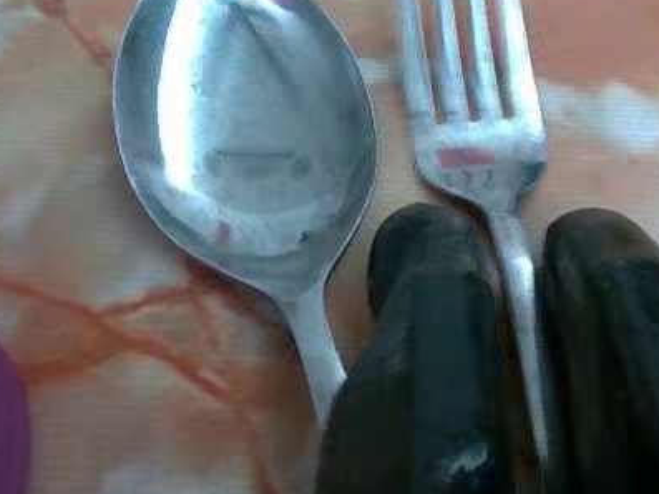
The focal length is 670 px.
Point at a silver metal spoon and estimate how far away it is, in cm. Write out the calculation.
Location: (243, 113)
Edges: (184, 249), (370, 100)
Apparent size = sqrt((370 - 184)^2 + (249 - 100)^2) = 238 px
Actual size ≈ 4.0 cm
Depth = focal length * actual size / apparent size = 670 * 4.0 / 238 = 11.3 cm
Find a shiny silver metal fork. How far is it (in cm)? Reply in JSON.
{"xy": [483, 151], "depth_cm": 11.4}
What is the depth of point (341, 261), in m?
0.105
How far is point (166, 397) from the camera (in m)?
0.094
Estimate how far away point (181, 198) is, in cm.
10.9
